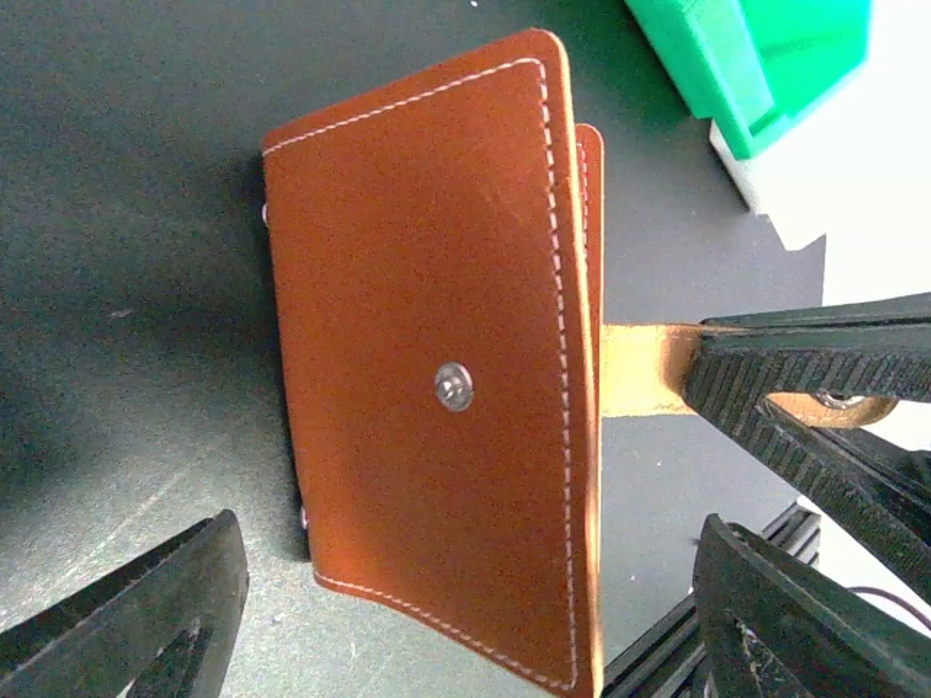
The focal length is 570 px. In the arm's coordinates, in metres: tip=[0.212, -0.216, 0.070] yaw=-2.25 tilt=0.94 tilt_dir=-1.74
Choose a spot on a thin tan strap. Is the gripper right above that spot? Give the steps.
Thin tan strap: pixel (640, 371)
Going straight down, the gripper lands at: (412, 530)
Offset right in the image ≈ 0.043 m
Offset up in the image ≈ 0.028 m
Image right, in the arm's axes = (cos(yaw), sin(yaw)) = (cos(-2.25), sin(-2.25)) = (-0.628, -0.778)
Image up, in the arm's axes = (-sin(yaw), cos(yaw)) = (0.778, -0.628)
Move = offset right × image right + offset up × image up = 0.043 × (-0.628, -0.778) + 0.028 × (0.778, -0.628) = (-0.005, -0.051) m
New position = tip + move = (0.212, -0.216) + (-0.005, -0.051) = (0.207, -0.267) m
Length of the move = √((-0.005)² + (-0.051)²) = 0.051 m
Lined up (within 0.02 m)? 0.051 ≥ 0.02, so no
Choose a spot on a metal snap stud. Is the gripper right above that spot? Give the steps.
Metal snap stud: pixel (454, 384)
Going straight down, the gripper lands at: (412, 530)
Offset right in the image ≈ 0.001 m
Offset up in the image ≈ 0.028 m
Image right, in the arm's axes = (cos(yaw), sin(yaw)) = (cos(-2.25), sin(-2.25)) = (-0.628, -0.778)
Image up, in the arm's axes = (-sin(yaw), cos(yaw)) = (0.778, -0.628)
Move = offset right × image right + offset up × image up = 0.001 × (-0.628, -0.778) + 0.028 × (0.778, -0.628) = (0.021, -0.018) m
New position = tip + move = (0.212, -0.216) + (0.021, -0.018) = (0.233, -0.234) m
Length of the move = √(0.021² + (-0.018)²) = 0.028 m
Lined up (within 0.02 m)? 0.028 ≥ 0.02, so no
